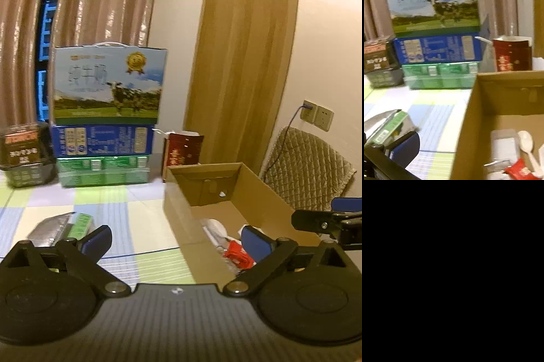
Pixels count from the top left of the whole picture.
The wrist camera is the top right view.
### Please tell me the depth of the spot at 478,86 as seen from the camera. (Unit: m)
Its depth is about 0.476 m.

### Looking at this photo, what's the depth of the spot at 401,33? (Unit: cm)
60.9 cm.

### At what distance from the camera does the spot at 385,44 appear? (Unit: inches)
26.3 in, roughly.

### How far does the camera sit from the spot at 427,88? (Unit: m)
Around 0.699 m.

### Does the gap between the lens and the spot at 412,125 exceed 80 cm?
nope

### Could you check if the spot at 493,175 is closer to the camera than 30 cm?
nope

